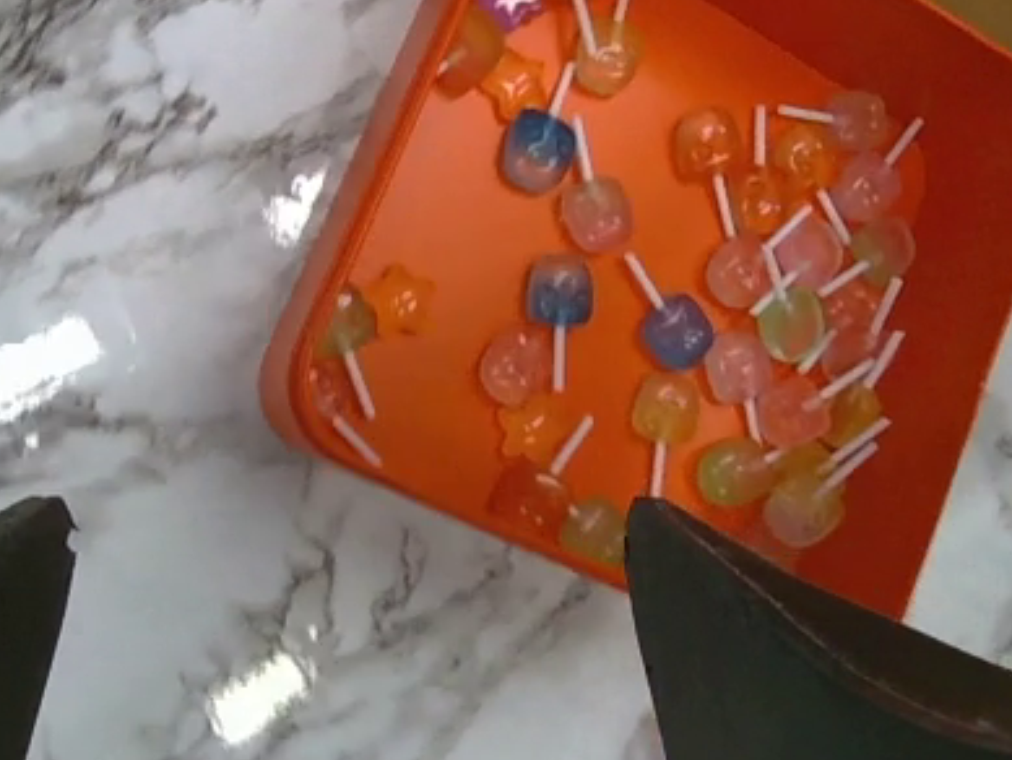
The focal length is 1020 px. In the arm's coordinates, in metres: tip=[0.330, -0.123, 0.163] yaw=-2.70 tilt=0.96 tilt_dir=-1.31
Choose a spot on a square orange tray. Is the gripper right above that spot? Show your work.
Square orange tray: pixel (758, 9)
Where the gripper would land: (237, 494)
Error right in the image ~ 0.159 m
Error up in the image ~ 0.148 m
Image right, in the arm's axes = (cos(yaw), sin(yaw)) = (cos(-2.70), sin(-2.70)) = (-0.904, -0.427)
Image up, in the arm's axes = (-sin(yaw), cos(yaw)) = (0.427, -0.904)
Move = error right * image right + error up * image up = 0.159 * (-0.904, -0.427) + 0.148 * (0.427, -0.904) = (-0.081, -0.202) m
New position = tip + move = (0.330, -0.123) + (-0.081, -0.202) = (0.249, -0.325) m
Distance to move = sqrt((-0.081)**2 + (-0.202)**2) = 0.218 m
Lined up (within 0.02 m)? 0.218 >= 0.02, so no
